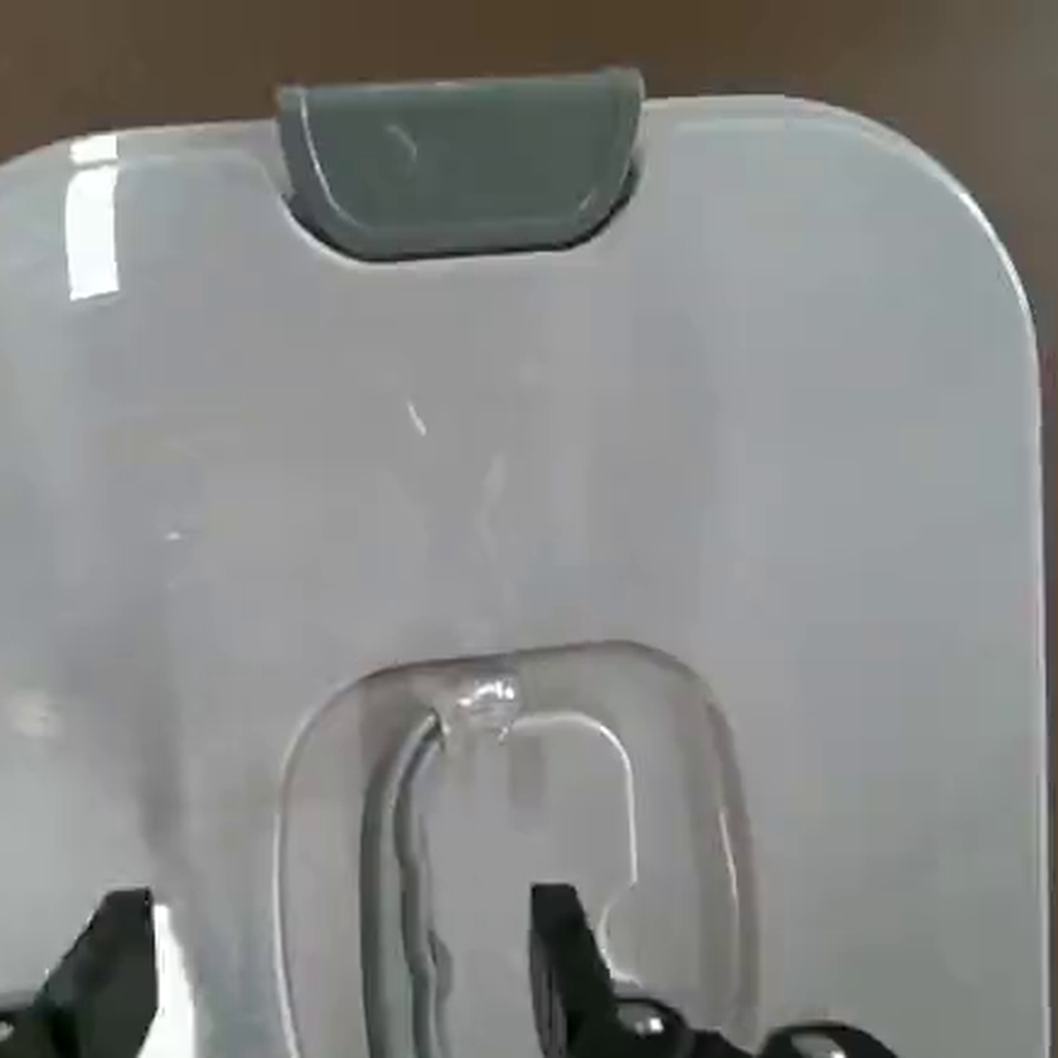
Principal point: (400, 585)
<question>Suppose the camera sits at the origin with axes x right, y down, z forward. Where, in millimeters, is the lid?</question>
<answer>[-14, 2, 176]</answer>
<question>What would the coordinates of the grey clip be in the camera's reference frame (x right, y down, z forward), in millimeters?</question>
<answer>[7, -74, 165]</answer>
